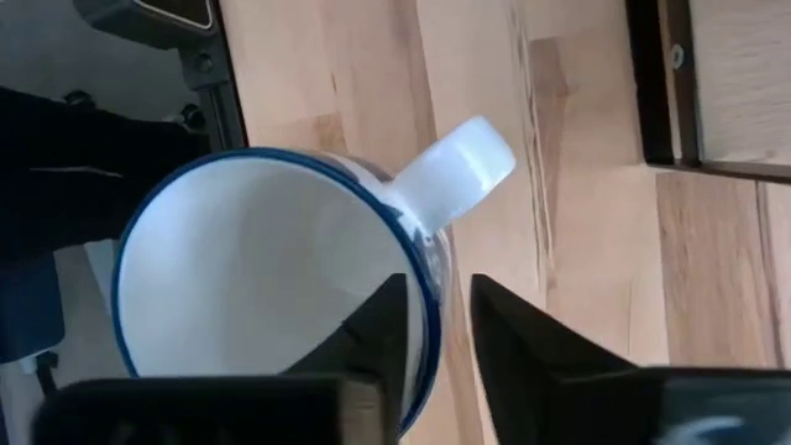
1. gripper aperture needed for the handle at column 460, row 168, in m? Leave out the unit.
0.017
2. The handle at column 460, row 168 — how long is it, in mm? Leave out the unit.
28
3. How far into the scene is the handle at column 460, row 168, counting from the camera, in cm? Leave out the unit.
9.1
